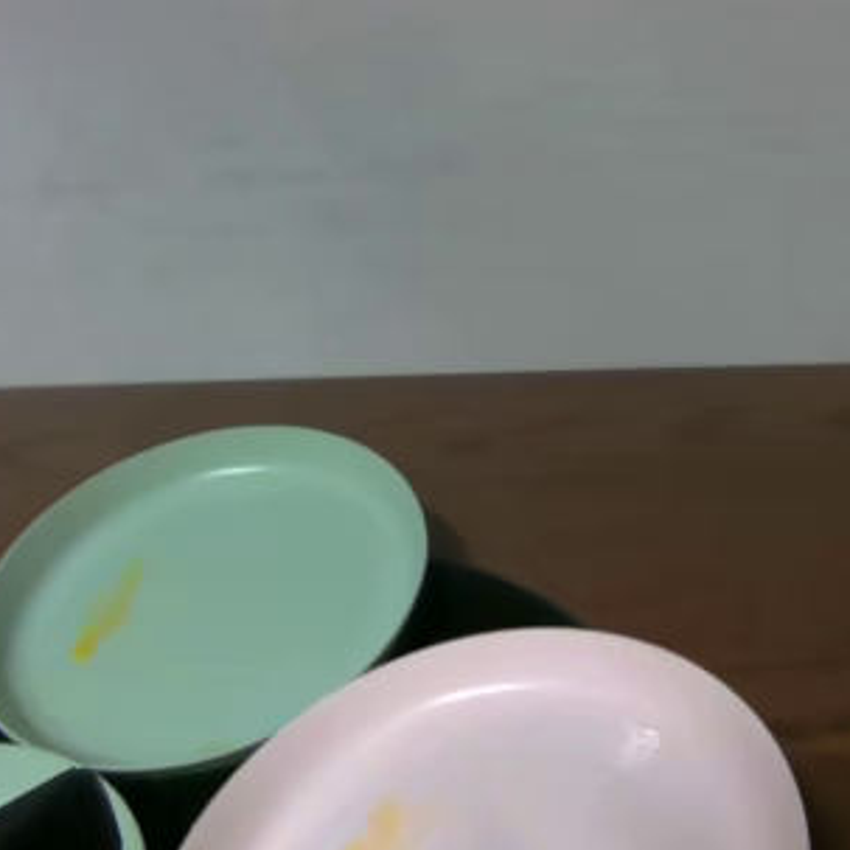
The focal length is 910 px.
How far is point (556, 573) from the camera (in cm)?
41.8
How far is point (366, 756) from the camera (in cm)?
30.1
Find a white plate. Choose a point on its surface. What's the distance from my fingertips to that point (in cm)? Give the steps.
Where the fingertips would meet: at (537, 832), depth ≈ 9.5 cm
White plate: at (506, 834), depth ≈ 27.4 cm
Ahead = object depth - fingertip depth = 27.4 - 9.5 = 17.9 cm
Right of the fingertips ≈ -1.0 cm
Down from the fingertips ≈ 6.7 cm
Total distance = sqrt(ahead^2 + right^2 + down^2) = sqrt(17.9^2 + (-1.0)^2 + 6.7^2) = 19.1 cm
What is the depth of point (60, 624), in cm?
37.4
